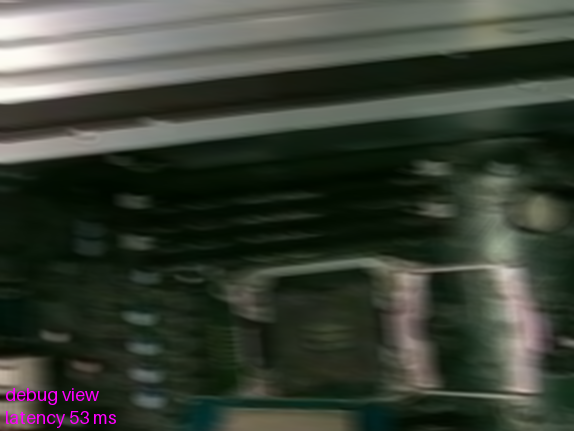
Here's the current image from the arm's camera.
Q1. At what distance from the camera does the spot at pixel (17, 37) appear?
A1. 39 centimeters

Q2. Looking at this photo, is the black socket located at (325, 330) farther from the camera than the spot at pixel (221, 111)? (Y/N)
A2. Y

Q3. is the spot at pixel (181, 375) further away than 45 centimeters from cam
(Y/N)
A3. N

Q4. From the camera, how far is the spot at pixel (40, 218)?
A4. 36 centimeters

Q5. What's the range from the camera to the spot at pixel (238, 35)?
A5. 40 centimeters

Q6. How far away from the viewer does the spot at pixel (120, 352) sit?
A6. 36 centimeters

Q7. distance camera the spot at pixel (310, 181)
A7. 37 centimeters

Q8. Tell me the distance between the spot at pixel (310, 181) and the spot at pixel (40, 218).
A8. 14 centimeters

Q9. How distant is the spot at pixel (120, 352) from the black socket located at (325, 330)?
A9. 10 centimeters

